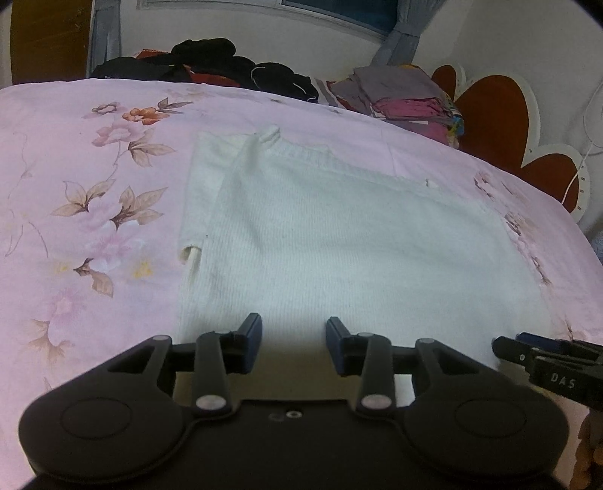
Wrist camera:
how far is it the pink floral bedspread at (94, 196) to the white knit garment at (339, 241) From the pink floral bedspread at (94, 196) to the white knit garment at (339, 241) it is 0.208 m.
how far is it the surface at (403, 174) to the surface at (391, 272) From the surface at (403, 174) to the surface at (391, 272) it is 0.183 m.
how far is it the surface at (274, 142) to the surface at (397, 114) From the surface at (274, 142) to the surface at (397, 114) it is 1.123 m.
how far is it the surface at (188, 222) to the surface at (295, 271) From the surface at (188, 222) to the surface at (295, 271) it is 0.086 m.
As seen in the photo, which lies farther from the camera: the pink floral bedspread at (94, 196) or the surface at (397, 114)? Of the pink floral bedspread at (94, 196) and the surface at (397, 114), the more remote from the camera is the surface at (397, 114).
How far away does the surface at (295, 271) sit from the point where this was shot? The surface at (295, 271) lies at roughly 0.193 m from the camera.
